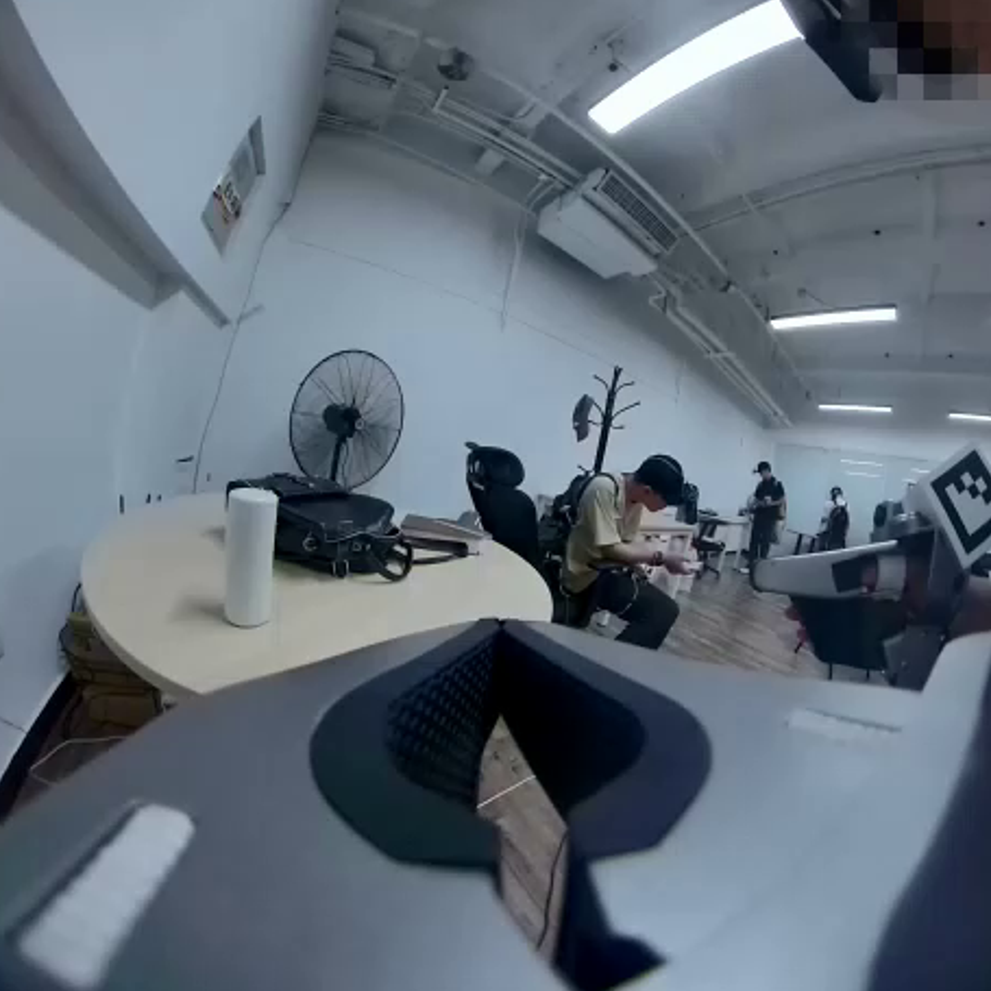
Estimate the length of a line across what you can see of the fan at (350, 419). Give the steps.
True size ≈ 60.1 cm
Endpoints: (290, 419), (401, 419)
Size in the image = 401 - 290 = 111 px
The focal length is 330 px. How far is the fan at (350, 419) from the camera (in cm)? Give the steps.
Distance from the camera = focal length × true size / size in the image = 330 × 60.1 / 111 = 178.7 cm
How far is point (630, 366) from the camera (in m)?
3.176
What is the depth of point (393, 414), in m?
1.794
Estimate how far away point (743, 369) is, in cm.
353.1
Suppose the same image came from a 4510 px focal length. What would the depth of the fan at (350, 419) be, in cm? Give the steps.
Distance from the camera = focal length × true size / size in the image = 4510 × 60.1 / 111 = 2441.9 cm
